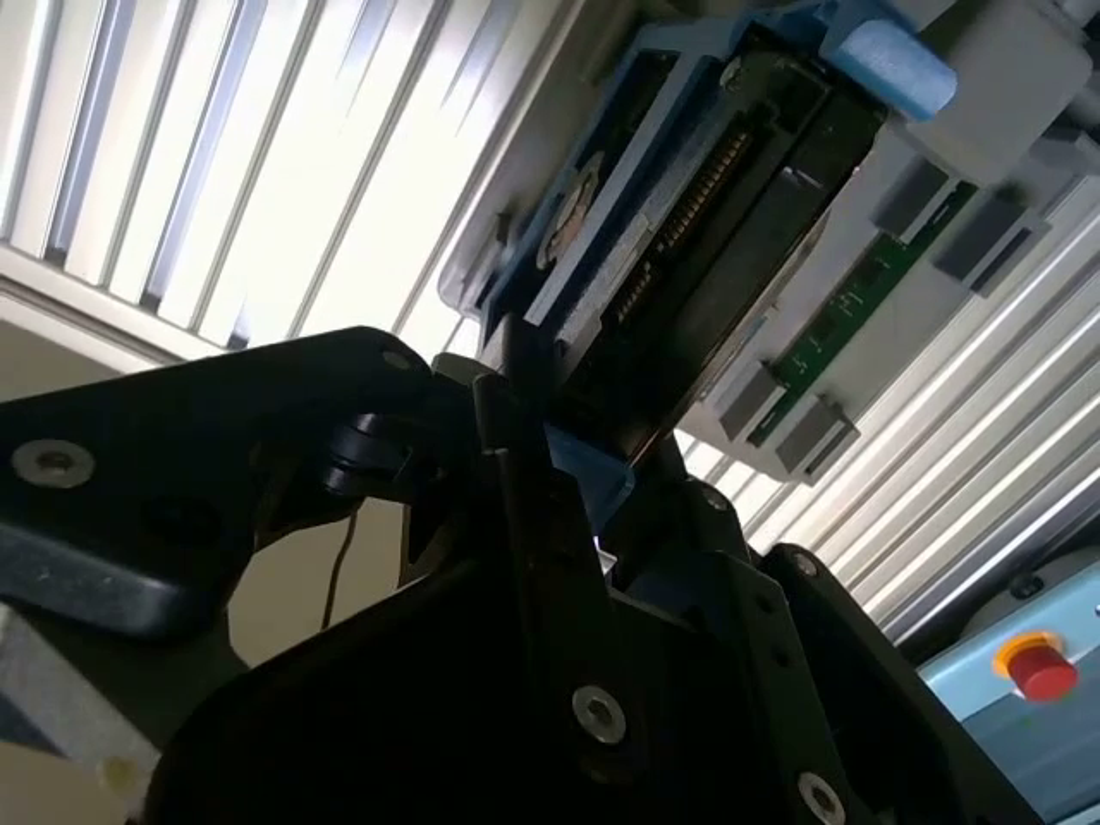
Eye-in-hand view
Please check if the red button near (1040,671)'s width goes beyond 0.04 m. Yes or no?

no

